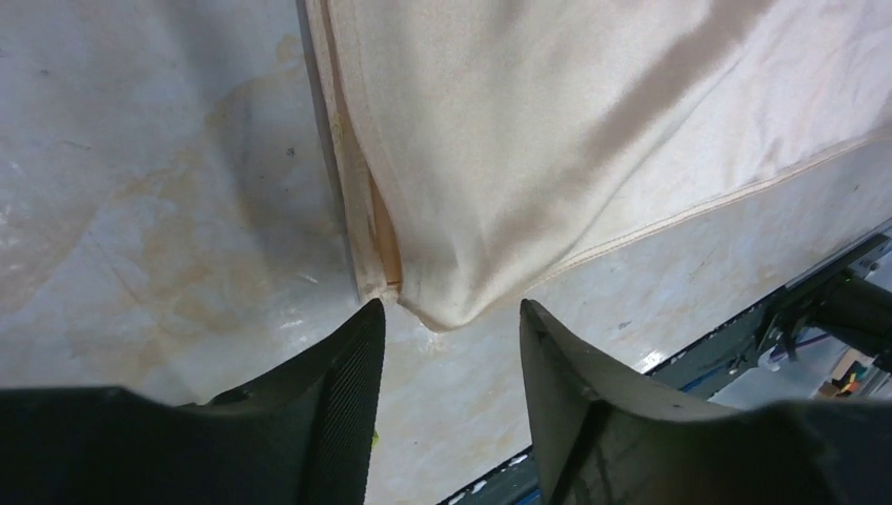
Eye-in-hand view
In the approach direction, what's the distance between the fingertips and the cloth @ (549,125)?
approx. 2.3 inches
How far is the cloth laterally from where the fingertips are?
1.4 inches right
